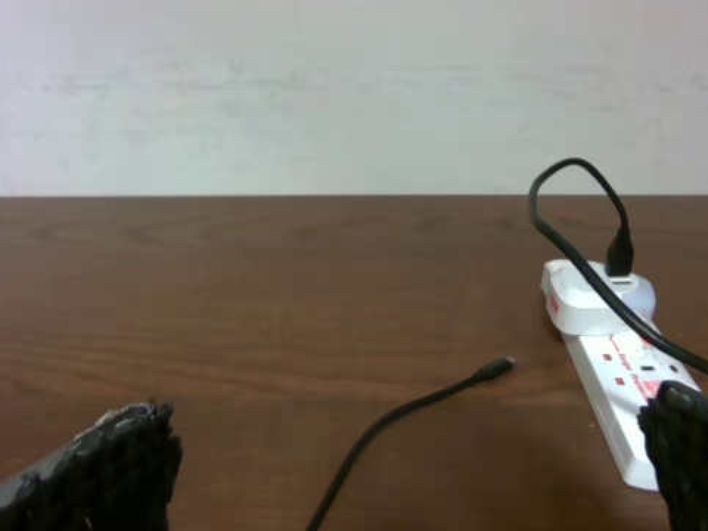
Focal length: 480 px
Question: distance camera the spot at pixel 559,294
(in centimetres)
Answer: 33.3 cm.

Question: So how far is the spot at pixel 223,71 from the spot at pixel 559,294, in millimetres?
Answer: 450 mm.

